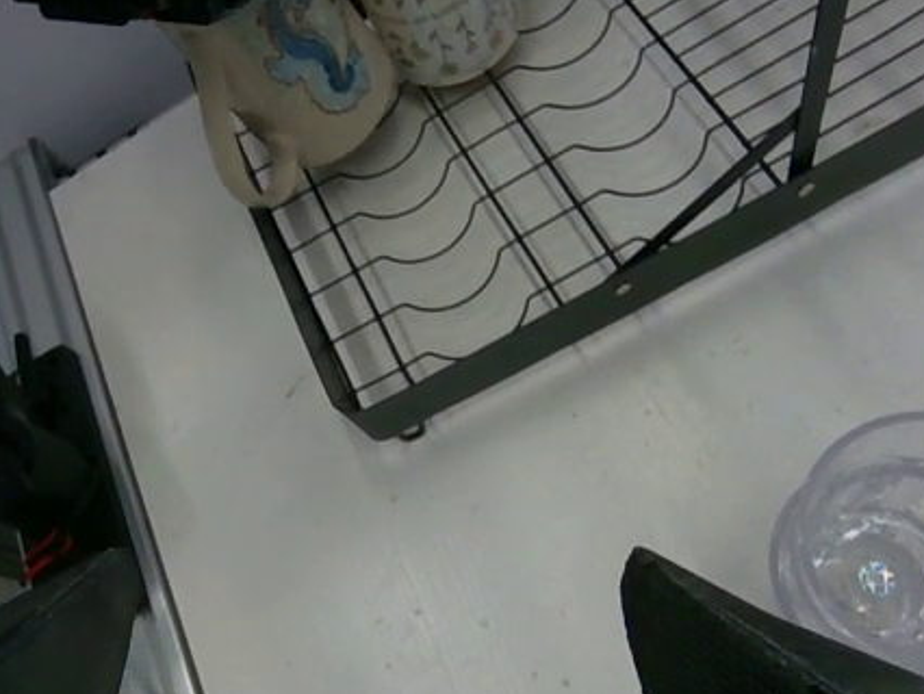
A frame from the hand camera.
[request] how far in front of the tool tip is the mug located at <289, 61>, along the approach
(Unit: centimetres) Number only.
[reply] 35.0
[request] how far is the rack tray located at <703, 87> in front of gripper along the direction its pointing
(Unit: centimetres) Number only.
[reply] 37.4
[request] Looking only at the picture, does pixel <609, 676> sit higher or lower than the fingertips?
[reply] lower
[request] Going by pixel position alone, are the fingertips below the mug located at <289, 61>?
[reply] yes
